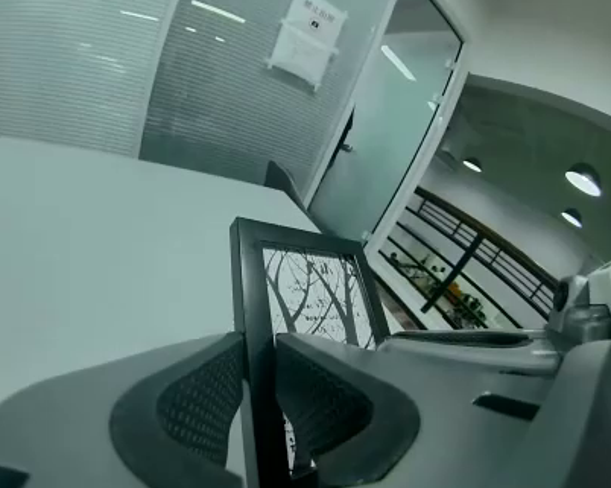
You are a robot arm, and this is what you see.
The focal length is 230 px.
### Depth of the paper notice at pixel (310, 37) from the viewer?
approx. 98.4 cm

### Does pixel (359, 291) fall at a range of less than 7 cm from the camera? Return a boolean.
false

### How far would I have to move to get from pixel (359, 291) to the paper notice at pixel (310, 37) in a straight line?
approx. 141.0 cm

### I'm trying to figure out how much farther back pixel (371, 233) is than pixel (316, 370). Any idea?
approx. 227.4 cm

